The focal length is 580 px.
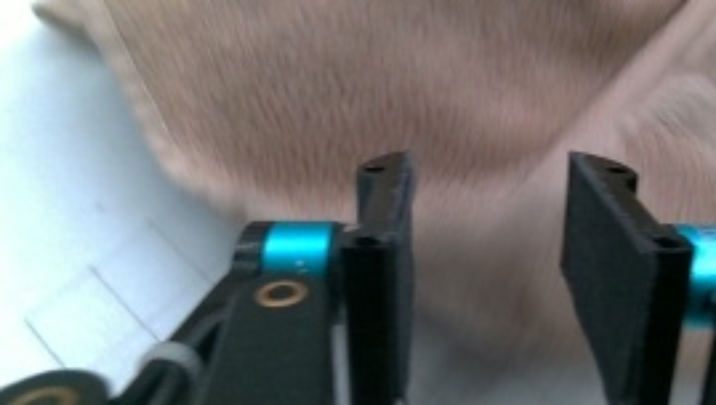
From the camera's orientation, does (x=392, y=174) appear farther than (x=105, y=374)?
No

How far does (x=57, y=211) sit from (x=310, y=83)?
0.085m

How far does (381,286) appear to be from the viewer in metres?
0.079

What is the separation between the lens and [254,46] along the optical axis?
18.1 cm

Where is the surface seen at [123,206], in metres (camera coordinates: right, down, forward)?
(-0.070, 0.001, 0.187)

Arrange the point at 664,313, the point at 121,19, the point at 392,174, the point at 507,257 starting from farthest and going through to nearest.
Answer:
the point at 121,19 → the point at 507,257 → the point at 392,174 → the point at 664,313

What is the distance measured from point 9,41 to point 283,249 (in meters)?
0.191

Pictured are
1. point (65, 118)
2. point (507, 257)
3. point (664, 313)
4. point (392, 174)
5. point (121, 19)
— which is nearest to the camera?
point (664, 313)

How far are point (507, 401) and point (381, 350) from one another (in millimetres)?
91

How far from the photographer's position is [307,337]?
0.066 m

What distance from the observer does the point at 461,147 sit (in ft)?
0.592

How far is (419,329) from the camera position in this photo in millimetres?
168

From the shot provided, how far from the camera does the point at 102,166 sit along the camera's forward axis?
19.5 cm

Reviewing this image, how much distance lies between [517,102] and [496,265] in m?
0.063

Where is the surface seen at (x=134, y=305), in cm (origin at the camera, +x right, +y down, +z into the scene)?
(-6.1, 2.8, 17.1)

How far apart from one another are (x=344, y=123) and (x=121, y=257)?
2.97 inches

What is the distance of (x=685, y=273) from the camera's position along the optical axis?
0.070 metres

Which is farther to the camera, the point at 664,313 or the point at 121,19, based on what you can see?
the point at 121,19

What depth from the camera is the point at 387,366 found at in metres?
0.082

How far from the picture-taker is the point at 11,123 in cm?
20.3

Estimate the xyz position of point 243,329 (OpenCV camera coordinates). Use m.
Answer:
(-0.012, 0.014, 0.068)
